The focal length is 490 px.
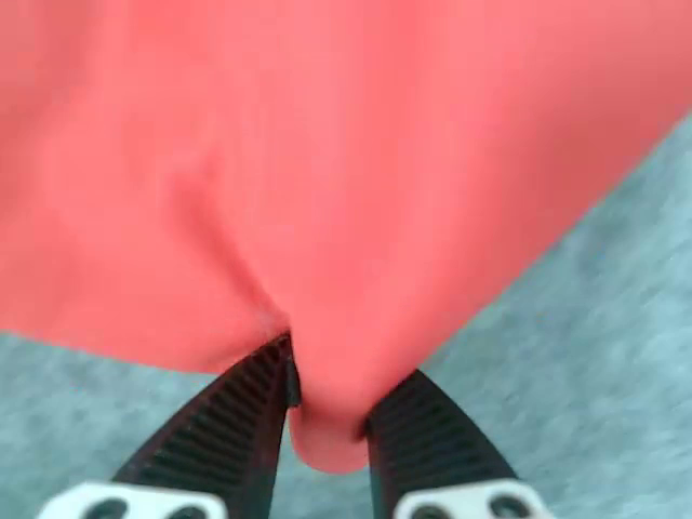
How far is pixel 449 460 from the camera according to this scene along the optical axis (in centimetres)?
8.6

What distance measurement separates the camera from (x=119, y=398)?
164 millimetres

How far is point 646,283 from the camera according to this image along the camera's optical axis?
165 mm

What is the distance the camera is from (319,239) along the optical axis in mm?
135

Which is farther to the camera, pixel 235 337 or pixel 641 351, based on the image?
pixel 641 351

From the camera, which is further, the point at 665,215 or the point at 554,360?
the point at 554,360

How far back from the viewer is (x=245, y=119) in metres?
0.13

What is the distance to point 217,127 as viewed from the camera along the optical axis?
126 millimetres

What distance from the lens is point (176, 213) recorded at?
132 mm

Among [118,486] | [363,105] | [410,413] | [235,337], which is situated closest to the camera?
[118,486]

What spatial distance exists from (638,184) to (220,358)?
138 mm

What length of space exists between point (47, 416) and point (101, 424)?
17 mm

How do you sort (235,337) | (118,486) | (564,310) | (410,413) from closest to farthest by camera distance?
1. (118,486)
2. (410,413)
3. (235,337)
4. (564,310)

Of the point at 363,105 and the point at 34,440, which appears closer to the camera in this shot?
the point at 363,105

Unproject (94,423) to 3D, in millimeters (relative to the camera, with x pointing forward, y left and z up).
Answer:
(168, 90, -56)

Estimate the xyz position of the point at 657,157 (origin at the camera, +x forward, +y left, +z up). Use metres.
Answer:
(0.146, -0.090, 0.031)

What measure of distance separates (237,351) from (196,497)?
0.08 meters

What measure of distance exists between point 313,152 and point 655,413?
6.66 inches

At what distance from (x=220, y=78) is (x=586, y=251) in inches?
4.79

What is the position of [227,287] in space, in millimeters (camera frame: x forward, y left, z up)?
(139, 37, -8)

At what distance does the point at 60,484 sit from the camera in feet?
0.58

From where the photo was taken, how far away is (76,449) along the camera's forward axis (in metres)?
0.17

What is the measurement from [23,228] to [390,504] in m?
0.12
